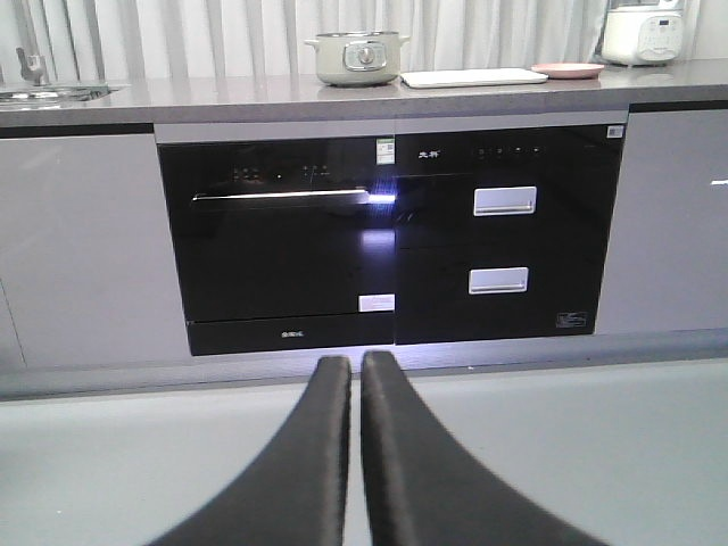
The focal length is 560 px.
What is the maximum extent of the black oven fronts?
1.16 meters.
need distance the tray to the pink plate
0.25 meters.
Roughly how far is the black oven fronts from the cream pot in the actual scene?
0.59 meters.
